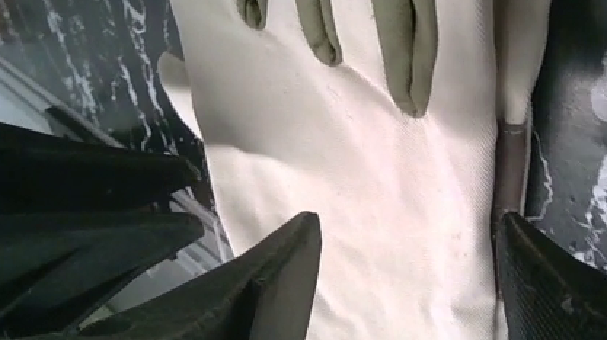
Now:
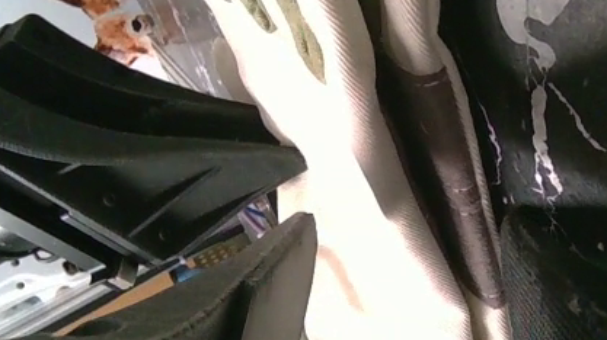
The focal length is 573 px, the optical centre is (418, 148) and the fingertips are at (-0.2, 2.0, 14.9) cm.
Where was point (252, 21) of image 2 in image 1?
[305, 51]
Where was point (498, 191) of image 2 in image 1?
[538, 224]
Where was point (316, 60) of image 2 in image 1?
[420, 96]
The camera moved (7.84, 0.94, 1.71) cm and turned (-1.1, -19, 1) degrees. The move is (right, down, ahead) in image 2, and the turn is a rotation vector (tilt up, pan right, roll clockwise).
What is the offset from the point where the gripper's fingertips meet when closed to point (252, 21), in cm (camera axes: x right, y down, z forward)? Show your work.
In image 1: (305, 51)
Lens distortion: small
With the camera's turn undone = (305, 51) rotated by (1.1, 19, -1) degrees = (495, 41)
Shift in x = 495 − 252 = 243 px
Pixels from centre = 495 − 418 = 77 px
Depth = (focal length × move right − pixels from centre × move ahead) / shift = (573 × 7.84 − 77 × 1.71) / 243 = (4492.32 − 131.67) / 243 = 4360.65 / 243 = 17.9 cm
Right of the camera = (x − centre x) × depth / focal length = (252 − 418) × 17.9 / 573 = -5.2 cm
Down from the camera = (y − centre y) × depth / focal length = (21 − 148) × 17.9 / 573 = -4.0 cm
Offset = (right, down, depth) − fingertips = (-5.2, -4.0, 17.9) − (-0.2, 2.0, 14.9) = (-5.0, -6.0, 3.0) cm
Would closing now pinch that exact spot? no
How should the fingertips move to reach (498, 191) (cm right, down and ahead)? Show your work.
In image 1: (538, 224)
Lens distortion: small
With the camera's turn undone = (538, 224) rotated by (1.1, 19, -1) degrees = (761, 218)
Shift in x = 761 − 498 = 263 px
Pixels from centre = 761 − 418 = 343 px
Depth = (focal length × move right − pixels from centre × move ahead) / shift = (573 × 7.84 − 343 × 1.71) / 263 = (4492.32 − 586.53) / 263 = 3905.79 / 263 = 14.9 cm
Right of the camera = (x − centre x) × depth / focal length = (498 − 418) × 14.9 / 573 = 2.1 cm
Down from the camera = (y − centre y) × depth / focal length = (191 − 148) × 14.9 / 573 = 1.1 cm
Offset = (right, down, depth) − fingertips = (2.1, 1.1, 14.9) − (-0.2, 2.0, 14.9) = (2.3, -0.9, 0.0) cm
Would closing now pinch that exact spot? maybe
